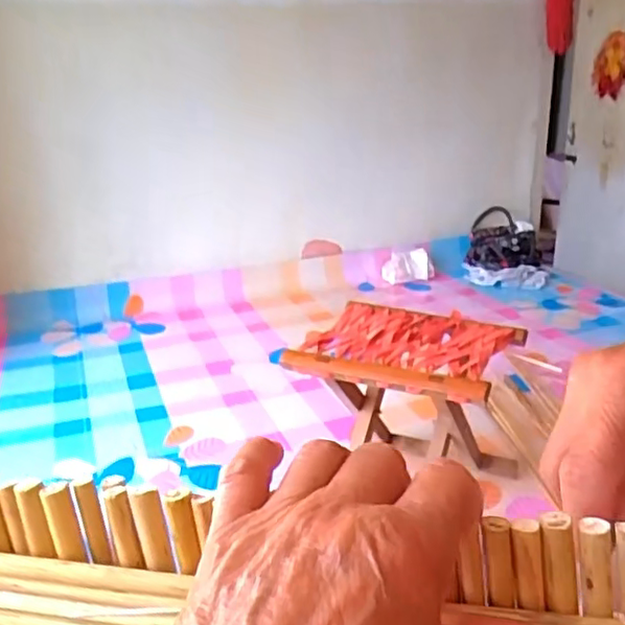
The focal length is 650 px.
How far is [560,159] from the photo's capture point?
267.5 centimetres

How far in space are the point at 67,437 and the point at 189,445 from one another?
0.721 ft

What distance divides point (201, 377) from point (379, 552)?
4.013 feet

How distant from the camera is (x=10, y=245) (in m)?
2.044

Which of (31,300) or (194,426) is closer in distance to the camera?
(194,426)

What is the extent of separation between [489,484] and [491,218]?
1098 mm

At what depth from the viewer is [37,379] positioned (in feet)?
4.421

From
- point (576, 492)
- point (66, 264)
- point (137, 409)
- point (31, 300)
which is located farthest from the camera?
point (66, 264)

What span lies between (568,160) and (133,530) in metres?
2.694

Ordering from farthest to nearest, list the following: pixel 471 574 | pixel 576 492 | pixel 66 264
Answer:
pixel 66 264, pixel 576 492, pixel 471 574

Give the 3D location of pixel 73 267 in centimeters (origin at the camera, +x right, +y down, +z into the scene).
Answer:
(-78.4, -14.9, 215.5)

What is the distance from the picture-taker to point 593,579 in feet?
0.681

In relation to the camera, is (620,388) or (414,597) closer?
(414,597)

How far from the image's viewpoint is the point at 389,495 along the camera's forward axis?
202 millimetres

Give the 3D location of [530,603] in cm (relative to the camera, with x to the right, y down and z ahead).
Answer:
(7.0, 9.4, 21.1)

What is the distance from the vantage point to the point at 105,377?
136.3 centimetres

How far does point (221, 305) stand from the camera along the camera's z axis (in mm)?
1707

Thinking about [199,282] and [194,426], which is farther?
[199,282]

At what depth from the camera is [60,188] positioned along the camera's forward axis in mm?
2039

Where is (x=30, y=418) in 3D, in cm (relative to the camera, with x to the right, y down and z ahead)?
(-51.7, 19.5, 120.7)

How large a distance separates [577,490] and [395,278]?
1624mm

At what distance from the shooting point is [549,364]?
1377mm

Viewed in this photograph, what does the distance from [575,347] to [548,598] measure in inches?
52.52
